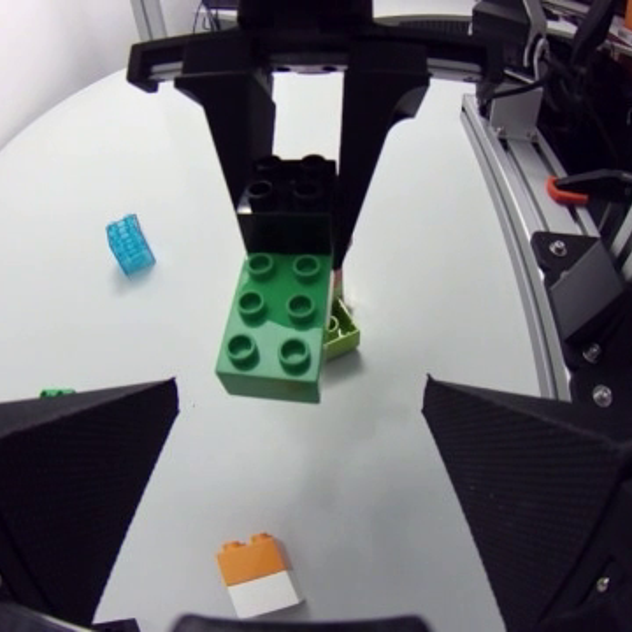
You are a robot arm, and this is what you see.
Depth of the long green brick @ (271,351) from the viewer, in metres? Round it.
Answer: 0.12 m.
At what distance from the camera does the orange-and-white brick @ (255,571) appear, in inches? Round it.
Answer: 6 in.
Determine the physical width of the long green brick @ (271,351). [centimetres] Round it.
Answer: 3 cm.
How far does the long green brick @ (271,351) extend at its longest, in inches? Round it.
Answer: 2 in.
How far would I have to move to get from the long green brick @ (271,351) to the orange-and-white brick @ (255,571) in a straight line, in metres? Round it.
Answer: 0.13 m.
